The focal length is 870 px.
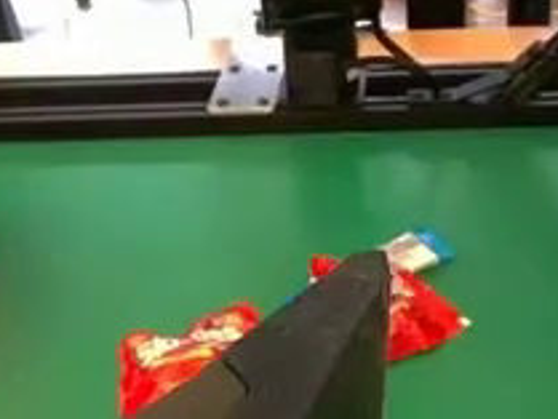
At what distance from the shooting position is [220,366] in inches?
3.07

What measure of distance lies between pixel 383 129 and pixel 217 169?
0.412 feet

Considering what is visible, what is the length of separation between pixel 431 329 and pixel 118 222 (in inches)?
8.87

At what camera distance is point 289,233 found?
554mm

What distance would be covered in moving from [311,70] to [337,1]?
0.07 m

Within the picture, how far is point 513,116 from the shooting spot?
24.70 inches

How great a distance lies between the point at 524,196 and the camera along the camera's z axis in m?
0.56

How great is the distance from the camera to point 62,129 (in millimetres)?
677

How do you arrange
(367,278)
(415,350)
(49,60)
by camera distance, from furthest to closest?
(49,60), (415,350), (367,278)

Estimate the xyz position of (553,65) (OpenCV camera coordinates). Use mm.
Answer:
(203, -106, 611)

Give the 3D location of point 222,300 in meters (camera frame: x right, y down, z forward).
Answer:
(-0.030, 0.051, 0.510)

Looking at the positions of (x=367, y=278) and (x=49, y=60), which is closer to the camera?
(x=367, y=278)

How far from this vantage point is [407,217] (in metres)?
0.55

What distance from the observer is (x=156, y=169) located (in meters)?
0.63

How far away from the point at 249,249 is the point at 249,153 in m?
0.11

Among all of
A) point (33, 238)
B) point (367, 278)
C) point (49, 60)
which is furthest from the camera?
point (49, 60)

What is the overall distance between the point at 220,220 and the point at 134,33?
2.35 m

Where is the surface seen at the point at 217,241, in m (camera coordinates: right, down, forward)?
(-0.036, 0.019, 0.555)

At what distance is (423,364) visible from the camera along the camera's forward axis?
45.2cm

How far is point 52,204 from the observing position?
0.61 meters

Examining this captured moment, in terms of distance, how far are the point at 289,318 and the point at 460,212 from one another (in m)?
0.48

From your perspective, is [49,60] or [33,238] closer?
[33,238]
